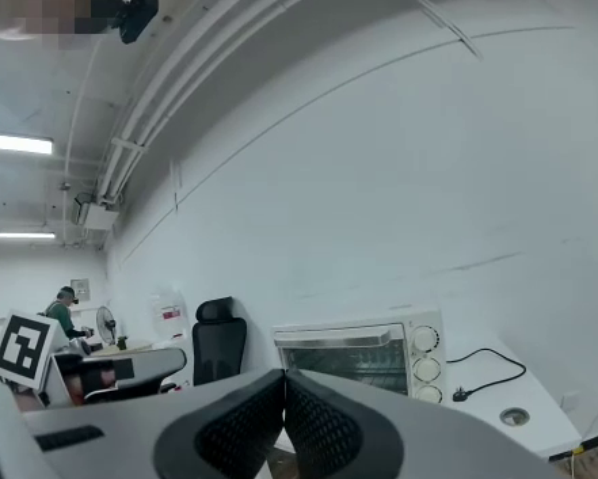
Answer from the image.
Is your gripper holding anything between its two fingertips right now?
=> No, the fingertips are closed together.
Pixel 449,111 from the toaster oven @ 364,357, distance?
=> 42.6 in
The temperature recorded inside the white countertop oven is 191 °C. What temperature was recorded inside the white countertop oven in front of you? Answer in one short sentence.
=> The recorded temperature inside the oven is 191 °C.
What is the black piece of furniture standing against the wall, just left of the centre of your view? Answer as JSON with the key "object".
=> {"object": "office chair"}
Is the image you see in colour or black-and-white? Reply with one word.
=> Colour
